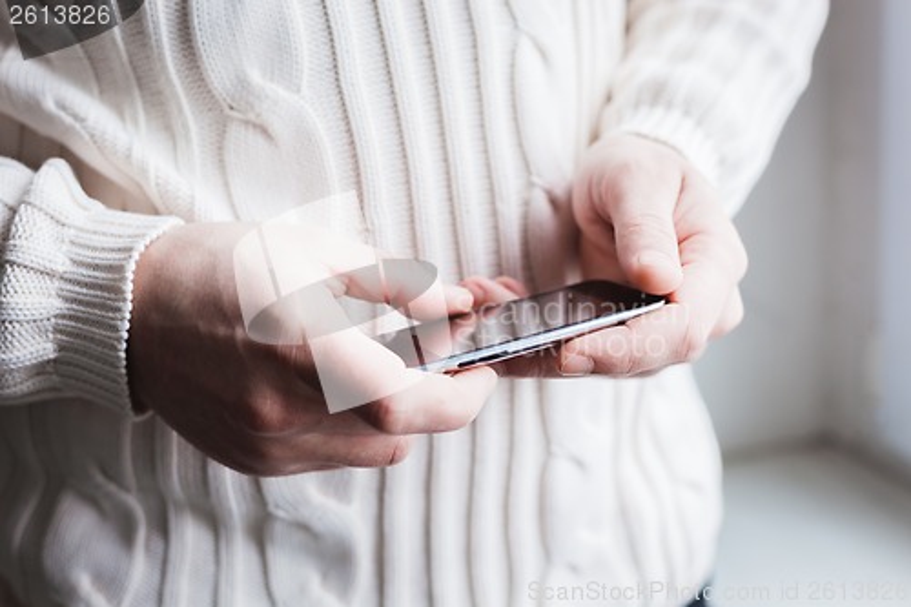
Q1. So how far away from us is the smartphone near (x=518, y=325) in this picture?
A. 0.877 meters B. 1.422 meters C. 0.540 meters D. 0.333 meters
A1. C.

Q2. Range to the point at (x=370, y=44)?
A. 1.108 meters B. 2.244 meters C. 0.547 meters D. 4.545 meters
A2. C.

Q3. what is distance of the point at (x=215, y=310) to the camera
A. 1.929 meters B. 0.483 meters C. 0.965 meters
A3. B.

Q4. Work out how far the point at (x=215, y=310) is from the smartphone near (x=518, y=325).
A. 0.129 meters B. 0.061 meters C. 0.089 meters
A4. A.

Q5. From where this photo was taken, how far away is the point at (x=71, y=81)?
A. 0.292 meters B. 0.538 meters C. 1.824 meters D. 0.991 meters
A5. B.

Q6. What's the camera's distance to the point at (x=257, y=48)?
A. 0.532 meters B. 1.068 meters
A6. A.

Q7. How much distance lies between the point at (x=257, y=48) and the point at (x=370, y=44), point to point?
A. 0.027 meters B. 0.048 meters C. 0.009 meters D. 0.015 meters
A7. B.

